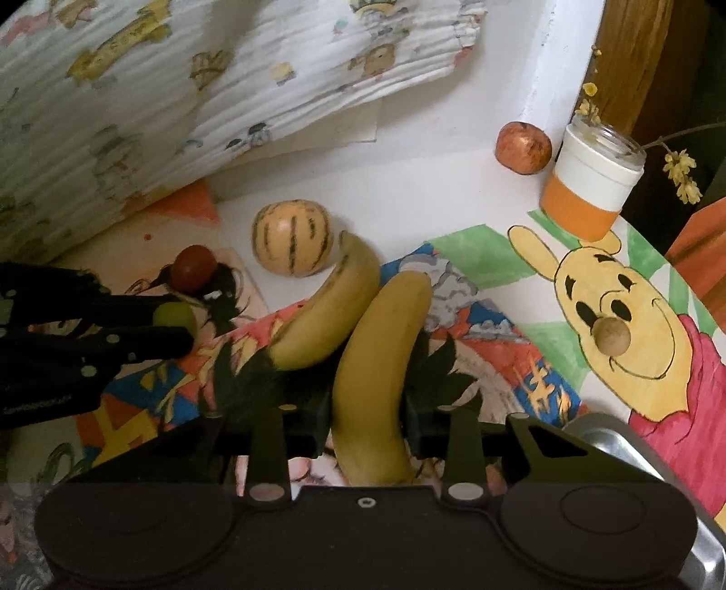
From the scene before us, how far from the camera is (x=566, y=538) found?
39 mm

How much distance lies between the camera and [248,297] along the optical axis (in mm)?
208

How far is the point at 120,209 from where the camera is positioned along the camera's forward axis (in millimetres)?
199

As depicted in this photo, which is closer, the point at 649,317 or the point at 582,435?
the point at 582,435

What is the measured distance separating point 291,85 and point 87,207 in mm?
174

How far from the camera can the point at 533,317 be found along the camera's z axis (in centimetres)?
21.7

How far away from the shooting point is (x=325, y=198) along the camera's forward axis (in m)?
0.276

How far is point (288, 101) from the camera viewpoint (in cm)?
20.8

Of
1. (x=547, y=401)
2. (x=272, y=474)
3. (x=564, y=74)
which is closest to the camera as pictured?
(x=272, y=474)

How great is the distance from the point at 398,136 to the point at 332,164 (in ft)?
0.249

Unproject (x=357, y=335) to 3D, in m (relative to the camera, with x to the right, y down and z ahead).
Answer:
(-0.004, 0.010, 0.150)

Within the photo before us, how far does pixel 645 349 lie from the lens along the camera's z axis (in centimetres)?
20.5

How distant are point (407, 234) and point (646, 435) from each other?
0.237 m

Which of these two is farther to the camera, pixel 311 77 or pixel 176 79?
pixel 311 77

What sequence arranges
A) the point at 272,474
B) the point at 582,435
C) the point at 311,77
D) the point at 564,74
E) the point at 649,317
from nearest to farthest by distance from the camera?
the point at 272,474, the point at 582,435, the point at 311,77, the point at 649,317, the point at 564,74

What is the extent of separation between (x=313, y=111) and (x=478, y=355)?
0.681 ft

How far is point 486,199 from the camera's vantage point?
0.981 ft

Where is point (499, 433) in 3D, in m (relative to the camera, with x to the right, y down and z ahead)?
(0.037, 0.033, 0.085)

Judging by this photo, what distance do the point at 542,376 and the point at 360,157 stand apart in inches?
9.91

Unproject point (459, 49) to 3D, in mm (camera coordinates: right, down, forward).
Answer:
(82, -233, 225)

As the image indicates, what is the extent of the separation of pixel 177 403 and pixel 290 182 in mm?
211

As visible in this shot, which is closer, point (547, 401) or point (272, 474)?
point (272, 474)

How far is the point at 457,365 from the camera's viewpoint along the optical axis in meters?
0.192
